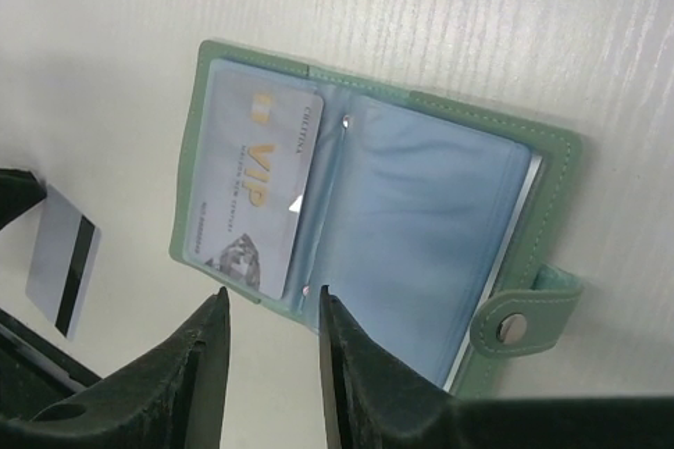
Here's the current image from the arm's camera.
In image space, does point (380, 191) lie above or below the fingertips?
above
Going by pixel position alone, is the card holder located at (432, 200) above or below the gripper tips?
above
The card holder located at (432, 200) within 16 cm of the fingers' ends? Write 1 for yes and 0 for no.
1
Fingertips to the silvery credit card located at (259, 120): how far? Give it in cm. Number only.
9.7
